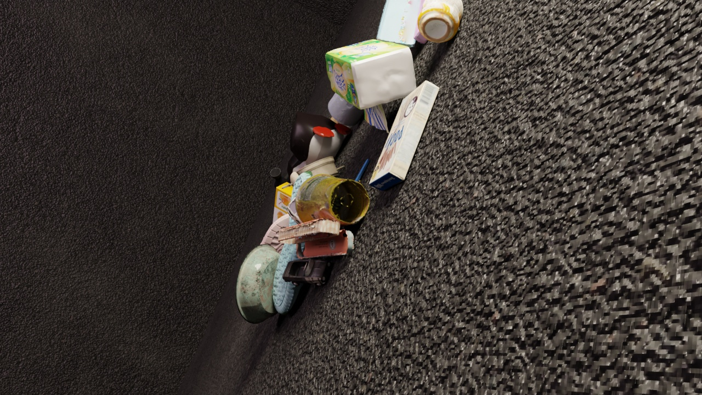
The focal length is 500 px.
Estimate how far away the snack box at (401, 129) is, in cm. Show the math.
Endpoints: (427, 80), (382, 190)
Actual span ≈ 16.9 cm
Span in pixels = √((427 - 382)² + (190 - 80)²) = 119 px
Distance = focal length · actual span / span in pixels = 500 · 16.9 / 119 = 71.0 cm
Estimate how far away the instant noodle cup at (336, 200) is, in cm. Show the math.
Endpoints: (295, 197), (369, 202)
Actual span ≈ 11.9 cm
Span in pixels = √((369 - 295)² + (202 - 197)²) = 74 px
Distance = focal length · actual span / span in pixels = 500 · 11.9 / 74 = 80.4 cm
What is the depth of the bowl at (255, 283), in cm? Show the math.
Endpoints: (259, 245), (255, 323)
Actual span ≈ 15.6 cm
Span in pixels = √((259 - 255)² + (323 - 245)²) = 78 px
Distance = focal length · actual span / span in pixels = 500 · 15.6 / 78 = 100.0 cm
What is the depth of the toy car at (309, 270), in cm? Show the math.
Endpoints: (284, 269), (330, 274)
Actual span ≈ 7.5 cm
Span in pixels = √((330 - 284)² + (274 - 269)²) = 46 px
Distance = focal length · actual span / span in pixels = 500 · 7.5 / 46 = 81.5 cm
